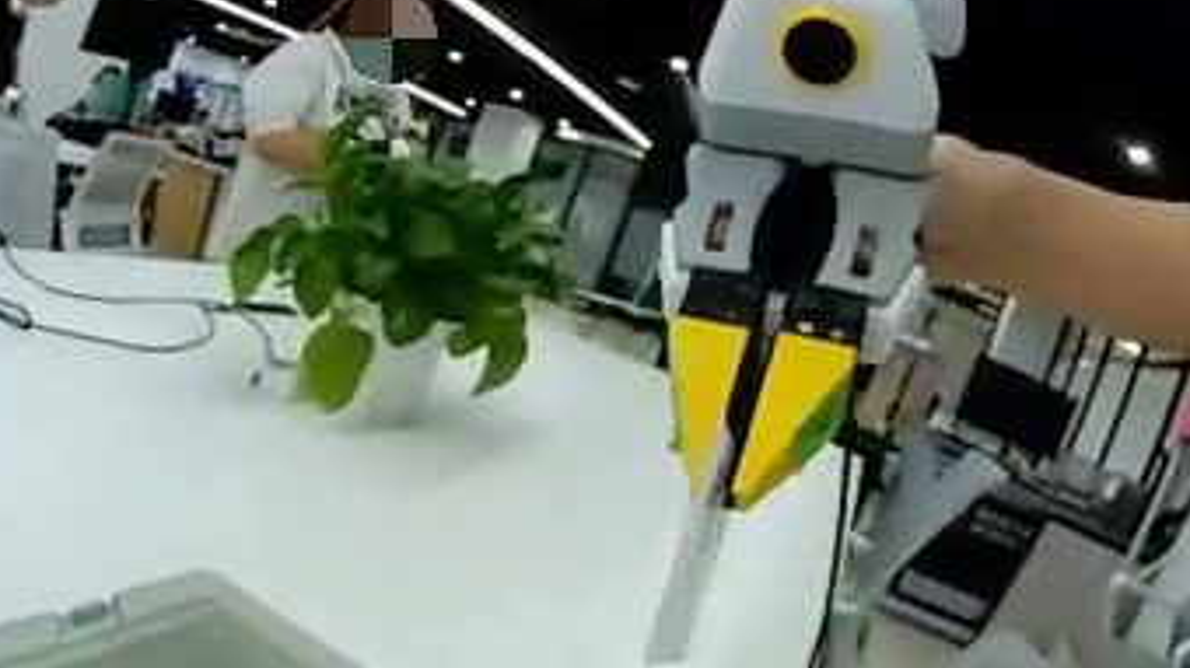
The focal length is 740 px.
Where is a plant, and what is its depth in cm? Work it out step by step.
Location: (411, 246)
Edges: (309, 398), (478, 183)
Size in pixels = sqrt((478 - 309)**2 + (398 - 183)**2) = 273 px
Real size ~ 26.6 cm
Depth = focal length * real size / size in pixels = 740 * 26.6 / 273 = 72.1 cm
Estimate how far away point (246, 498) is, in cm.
49.8
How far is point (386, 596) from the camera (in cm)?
45.4
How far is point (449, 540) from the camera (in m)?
0.565
